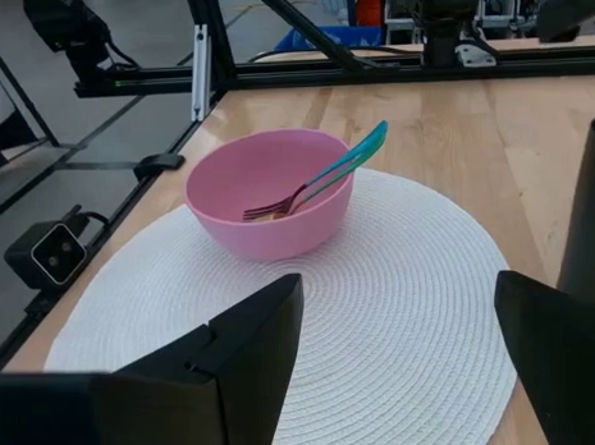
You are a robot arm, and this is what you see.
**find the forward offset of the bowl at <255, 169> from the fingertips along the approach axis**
Roughly 0.303 meters.

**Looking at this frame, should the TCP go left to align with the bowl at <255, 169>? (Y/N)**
Y

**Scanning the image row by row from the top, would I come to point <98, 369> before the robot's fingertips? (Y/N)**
N.

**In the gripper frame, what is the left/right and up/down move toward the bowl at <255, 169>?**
Left: 0.111 meters, down: 0.044 meters.

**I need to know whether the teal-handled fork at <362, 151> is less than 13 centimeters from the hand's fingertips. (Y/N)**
N

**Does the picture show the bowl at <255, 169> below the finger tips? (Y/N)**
N.

